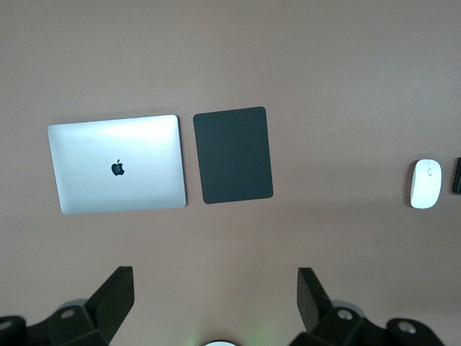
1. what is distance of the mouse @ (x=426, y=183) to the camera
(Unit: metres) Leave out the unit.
0.615
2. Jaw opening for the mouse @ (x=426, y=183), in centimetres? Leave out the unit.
6.3
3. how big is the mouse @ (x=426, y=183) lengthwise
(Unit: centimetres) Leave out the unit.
11.3
